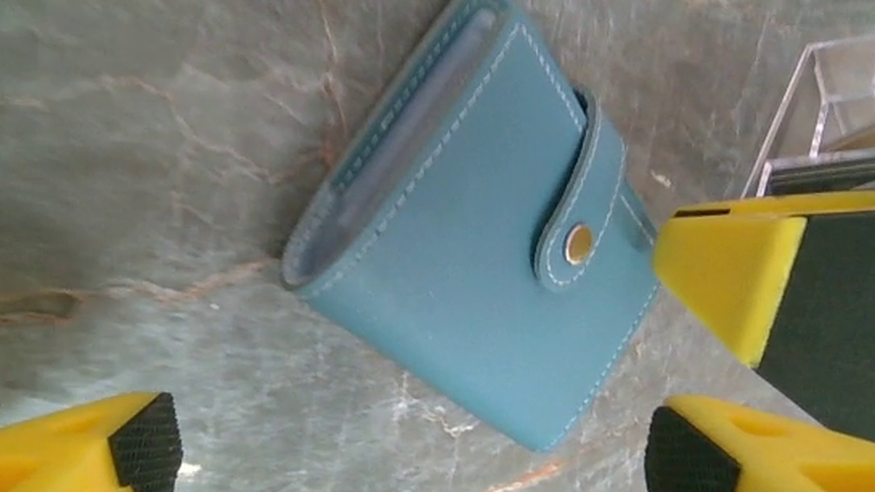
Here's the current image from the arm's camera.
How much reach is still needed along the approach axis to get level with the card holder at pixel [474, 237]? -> 4.6 centimeters
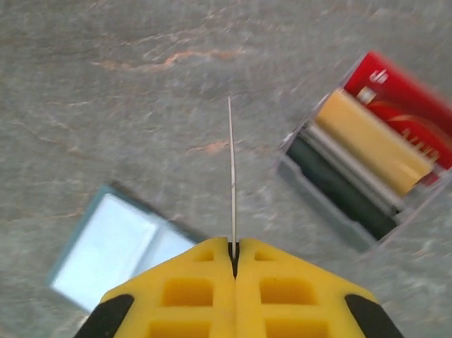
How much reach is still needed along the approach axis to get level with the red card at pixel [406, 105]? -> 15.7 centimeters
